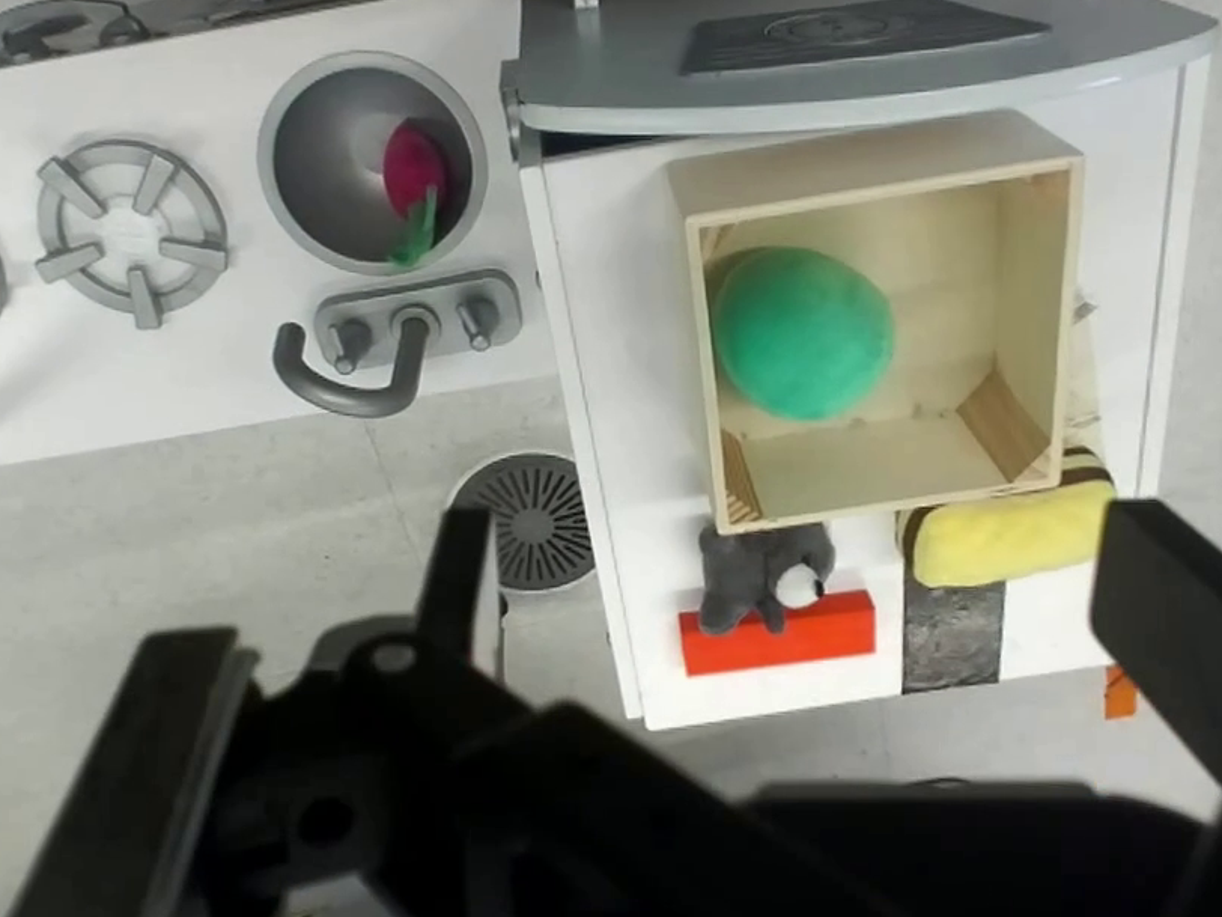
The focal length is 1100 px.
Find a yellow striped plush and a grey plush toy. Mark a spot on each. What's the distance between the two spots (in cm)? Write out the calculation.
Yellow striped plush: pixel (1015, 536), depth: about 45.0 cm
Grey plush toy: pixel (759, 574), depth: about 48.4 cm
Offset in the image plane: about 10.1 cm
Depth offset = 48.4 - 45.0 = 3.4 cm
Distance = sqrt(offset in the image plane^2 + depth offset^2) = sqrt(10.1^2 + 3.4^2) = 10.7 cm
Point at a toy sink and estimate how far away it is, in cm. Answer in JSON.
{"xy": [288, 175], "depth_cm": 79.3}
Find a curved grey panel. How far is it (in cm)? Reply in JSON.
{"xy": [860, 70], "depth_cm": 38.0}
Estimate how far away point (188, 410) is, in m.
0.882
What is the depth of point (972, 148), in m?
0.381
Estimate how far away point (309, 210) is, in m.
0.809
